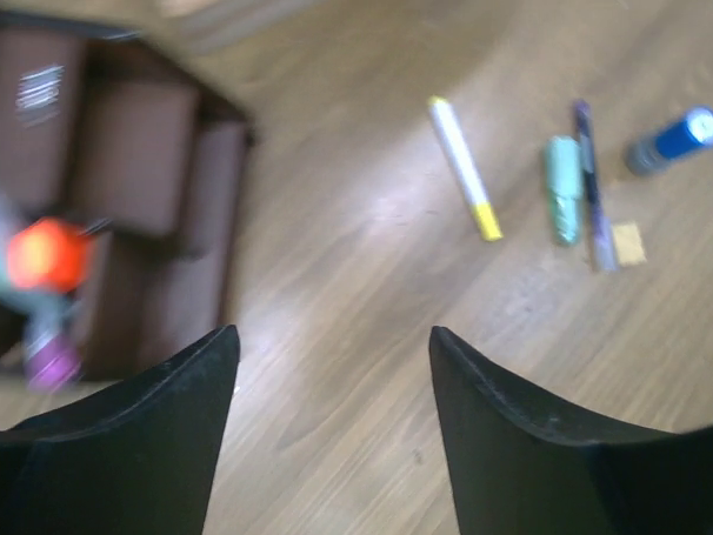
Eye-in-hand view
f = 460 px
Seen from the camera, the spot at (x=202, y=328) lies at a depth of 307 mm.
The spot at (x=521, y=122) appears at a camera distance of 383 mm.
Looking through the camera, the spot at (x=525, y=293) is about 368 mm away.
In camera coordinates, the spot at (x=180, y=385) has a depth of 98 mm.
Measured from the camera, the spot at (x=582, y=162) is 377 mm away.
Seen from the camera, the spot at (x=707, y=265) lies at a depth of 379 mm.
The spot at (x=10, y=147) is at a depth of 230 mm.
